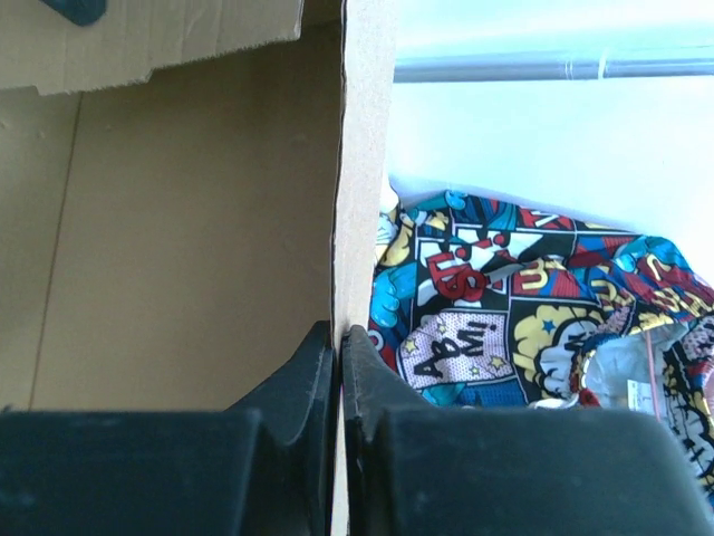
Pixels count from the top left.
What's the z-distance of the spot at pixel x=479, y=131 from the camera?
55.8 cm
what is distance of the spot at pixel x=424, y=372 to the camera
55.3 cm
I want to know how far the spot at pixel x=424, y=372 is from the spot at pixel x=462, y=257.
14.2 cm
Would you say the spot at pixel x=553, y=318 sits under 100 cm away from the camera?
yes
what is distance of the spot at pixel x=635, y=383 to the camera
50.1 cm
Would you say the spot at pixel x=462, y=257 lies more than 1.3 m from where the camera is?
no
